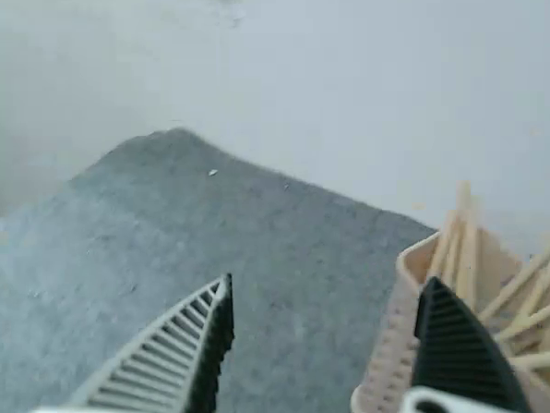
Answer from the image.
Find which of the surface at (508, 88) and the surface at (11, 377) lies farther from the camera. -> The surface at (508, 88)
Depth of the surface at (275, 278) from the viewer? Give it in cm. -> 36.3 cm
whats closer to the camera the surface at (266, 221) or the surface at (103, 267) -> The surface at (103, 267)
